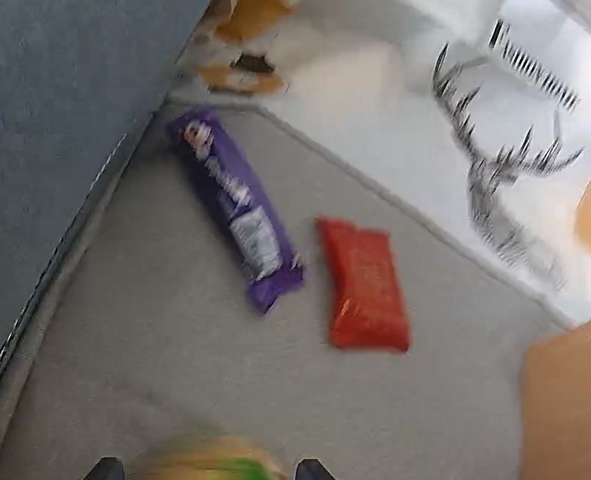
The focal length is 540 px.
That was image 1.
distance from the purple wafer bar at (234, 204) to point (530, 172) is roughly 36.1 centimeters
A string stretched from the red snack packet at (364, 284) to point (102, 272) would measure 13.8 centimeters.
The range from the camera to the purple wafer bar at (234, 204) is 26.7 centimeters.
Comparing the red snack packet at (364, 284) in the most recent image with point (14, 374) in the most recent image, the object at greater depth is the red snack packet at (364, 284) in the most recent image.
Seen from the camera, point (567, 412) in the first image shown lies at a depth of 29.7 centimeters.
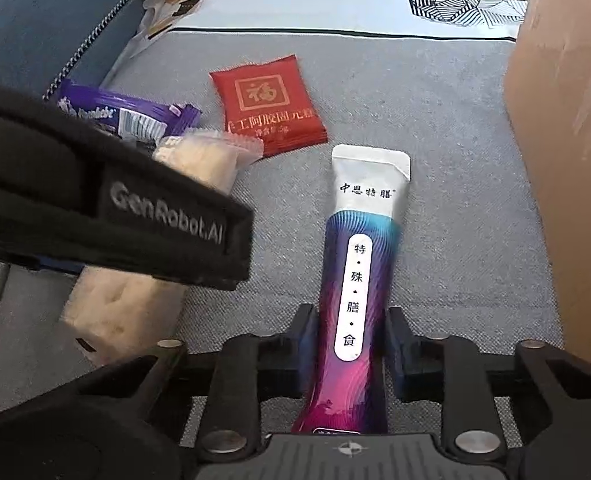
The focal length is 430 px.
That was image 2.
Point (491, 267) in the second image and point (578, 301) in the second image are 4.4 centimeters apart.
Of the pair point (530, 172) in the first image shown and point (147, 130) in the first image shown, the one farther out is point (530, 172) in the first image shown.
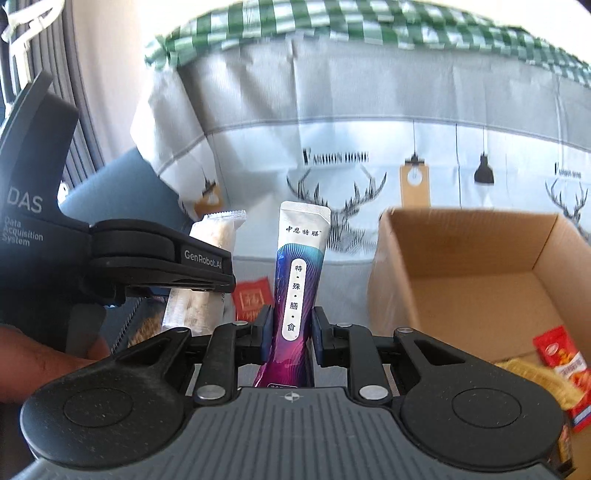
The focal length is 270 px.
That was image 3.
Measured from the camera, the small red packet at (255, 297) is 34.1 centimeters away.
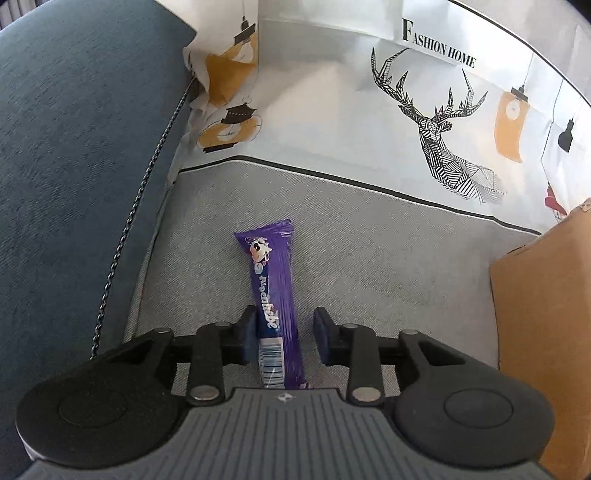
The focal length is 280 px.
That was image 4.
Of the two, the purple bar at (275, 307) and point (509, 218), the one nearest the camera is the purple bar at (275, 307).
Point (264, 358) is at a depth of 13.0 centimeters.
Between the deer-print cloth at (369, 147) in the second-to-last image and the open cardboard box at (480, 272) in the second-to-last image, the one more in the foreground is the open cardboard box.
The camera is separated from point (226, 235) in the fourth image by 18.9 centimeters.
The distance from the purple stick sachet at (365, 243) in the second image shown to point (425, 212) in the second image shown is 5.0 centimeters.
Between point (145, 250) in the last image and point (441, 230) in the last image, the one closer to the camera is point (145, 250) in the last image.
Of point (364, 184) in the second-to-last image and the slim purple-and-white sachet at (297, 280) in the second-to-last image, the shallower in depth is the slim purple-and-white sachet at (297, 280) in the second-to-last image.
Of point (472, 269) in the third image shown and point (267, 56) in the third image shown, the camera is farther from point (267, 56) in the third image shown.
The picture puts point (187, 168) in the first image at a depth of 28.5 centimeters.
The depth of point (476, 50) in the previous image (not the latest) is 36.0 centimeters.
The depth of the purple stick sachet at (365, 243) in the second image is 16.2 centimeters.
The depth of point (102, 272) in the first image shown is 23.9 centimeters.
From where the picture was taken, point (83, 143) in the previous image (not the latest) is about 64.2 centimeters away.
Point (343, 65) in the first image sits 42.3 centimeters from the camera.
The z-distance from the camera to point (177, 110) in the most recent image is 20.5 centimeters.
